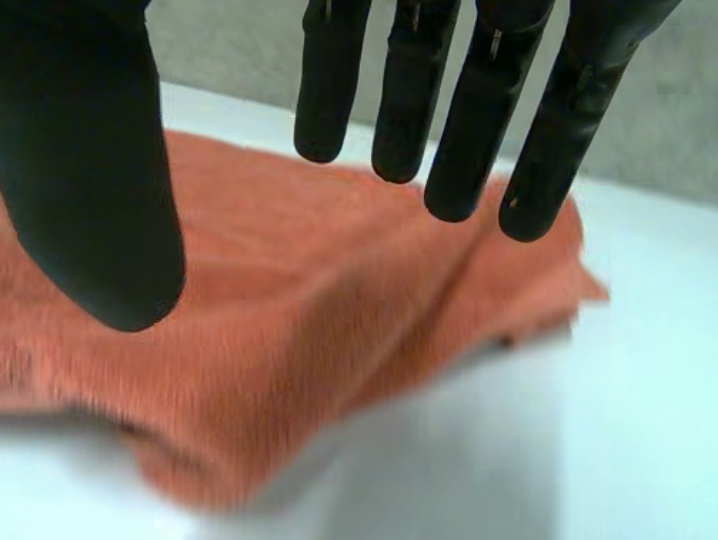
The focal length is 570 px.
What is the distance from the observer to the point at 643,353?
0.315 metres

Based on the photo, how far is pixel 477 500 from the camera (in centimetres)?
20.6

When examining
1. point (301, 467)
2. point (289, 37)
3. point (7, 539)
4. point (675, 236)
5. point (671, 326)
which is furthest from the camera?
point (289, 37)

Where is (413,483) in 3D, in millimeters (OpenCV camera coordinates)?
(20, 78, 206)

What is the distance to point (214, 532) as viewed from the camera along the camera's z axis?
174mm

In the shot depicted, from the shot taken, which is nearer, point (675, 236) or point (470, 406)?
point (470, 406)

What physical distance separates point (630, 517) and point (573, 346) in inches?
4.18

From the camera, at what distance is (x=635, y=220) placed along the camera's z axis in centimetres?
53.7

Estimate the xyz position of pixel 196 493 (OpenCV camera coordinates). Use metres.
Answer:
(-0.053, 0.073, 0.180)

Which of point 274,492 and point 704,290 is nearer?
point 274,492

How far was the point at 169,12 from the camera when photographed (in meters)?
0.735

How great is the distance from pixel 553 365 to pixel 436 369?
70 millimetres

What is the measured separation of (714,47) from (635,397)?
1.499 ft

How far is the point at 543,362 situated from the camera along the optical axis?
28.8cm

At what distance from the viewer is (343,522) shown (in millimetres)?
186

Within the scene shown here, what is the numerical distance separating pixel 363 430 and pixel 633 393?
0.147 metres

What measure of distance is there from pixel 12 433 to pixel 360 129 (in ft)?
1.860

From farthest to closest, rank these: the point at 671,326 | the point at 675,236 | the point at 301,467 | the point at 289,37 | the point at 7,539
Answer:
the point at 289,37, the point at 675,236, the point at 671,326, the point at 301,467, the point at 7,539

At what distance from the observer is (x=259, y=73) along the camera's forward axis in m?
0.730

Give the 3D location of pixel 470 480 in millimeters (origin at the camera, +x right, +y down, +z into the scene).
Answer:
(42, 79, 213)

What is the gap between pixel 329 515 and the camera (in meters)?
0.187

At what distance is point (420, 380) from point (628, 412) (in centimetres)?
10.3

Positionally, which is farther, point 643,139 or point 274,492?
point 643,139
